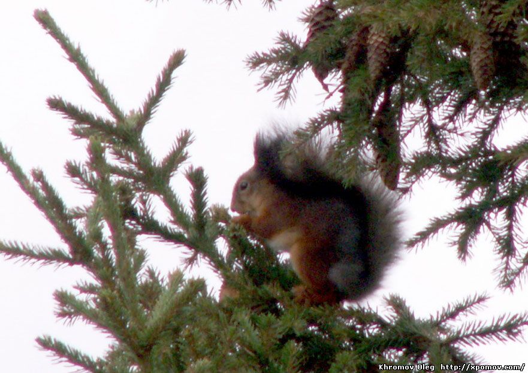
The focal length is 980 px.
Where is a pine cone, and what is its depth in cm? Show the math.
Location: (386, 143)
Endpoints: (385, 90), (390, 188)
Size in pixels = sqrt((390 - 385)^2 + (188 - 90)^2) = 98 px
Real size ≈ 9.5 cm
Distance from the camera = focal length * real size / size in pixels = 980 * 9.5 / 98 = 95.0 cm
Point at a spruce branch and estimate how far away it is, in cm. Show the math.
Location: (79, 63)
Endpoints: (38, 9), (123, 120)
Size in pixels = sqrt((123 - 38)^2 + (120 - 9)^2) = 140 px
Real size ≈ 15.1 cm
Distance from the camera = focal length * real size / size in pixels = 980 * 15.1 / 140 = 105.7 cm
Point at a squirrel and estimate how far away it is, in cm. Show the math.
Location: (318, 220)
Endpoints: (255, 161), (380, 278)
Size in pixels = sqrt((380 - 255)^2 + (278 - 161)^2) = 171 px
Real size ≈ 21.4 cm
Distance from the camera = focal length * real size / size in pixels = 980 * 21.4 / 171 = 122.6 cm
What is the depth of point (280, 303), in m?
1.029
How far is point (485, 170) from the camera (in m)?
1.021
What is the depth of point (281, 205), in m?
1.309
